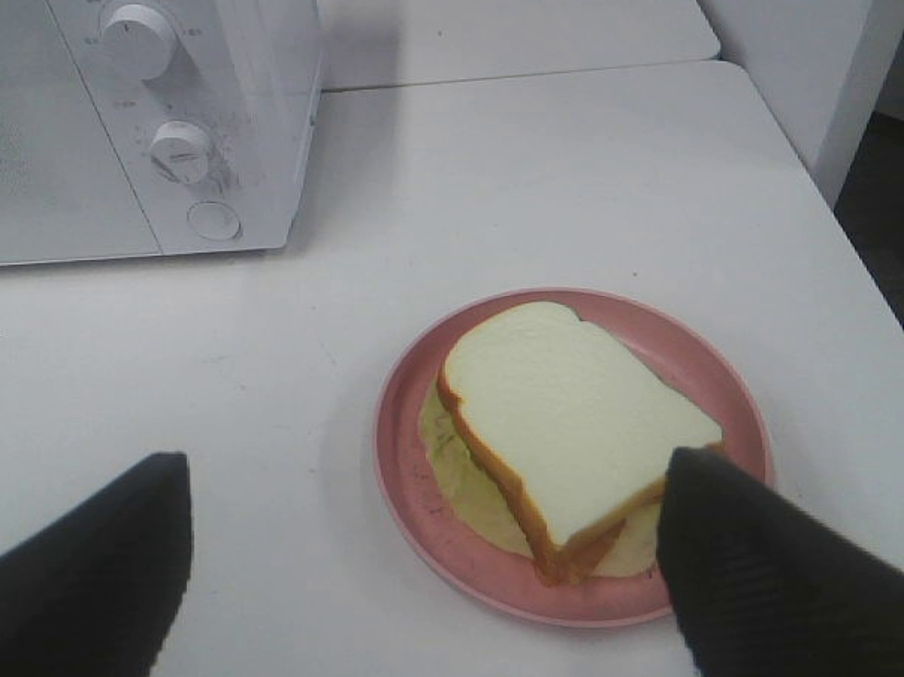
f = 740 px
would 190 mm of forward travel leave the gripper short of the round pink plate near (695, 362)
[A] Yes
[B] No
A
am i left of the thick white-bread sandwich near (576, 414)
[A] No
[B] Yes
B
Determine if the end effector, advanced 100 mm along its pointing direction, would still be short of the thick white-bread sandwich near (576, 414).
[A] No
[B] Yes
B
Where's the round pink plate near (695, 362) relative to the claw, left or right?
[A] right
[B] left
A
